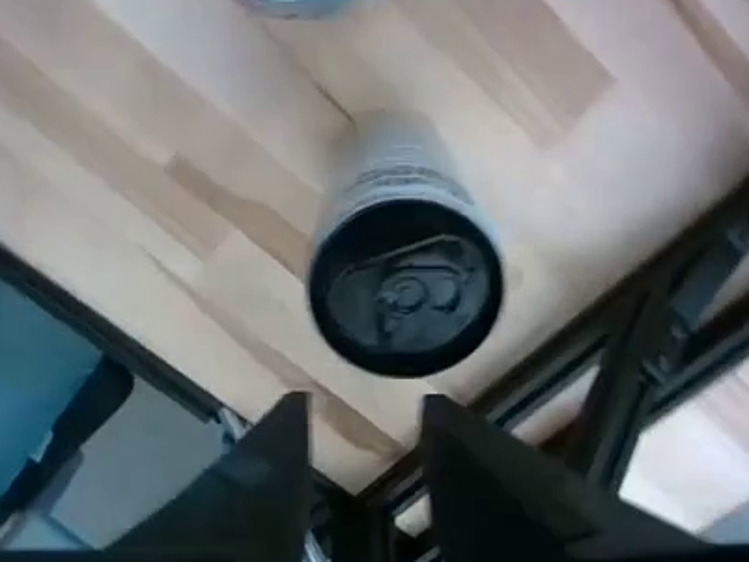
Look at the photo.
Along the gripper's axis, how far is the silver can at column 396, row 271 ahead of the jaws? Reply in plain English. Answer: 73mm from the fingertips.
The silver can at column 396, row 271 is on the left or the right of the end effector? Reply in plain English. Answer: The silver can at column 396, row 271? right.
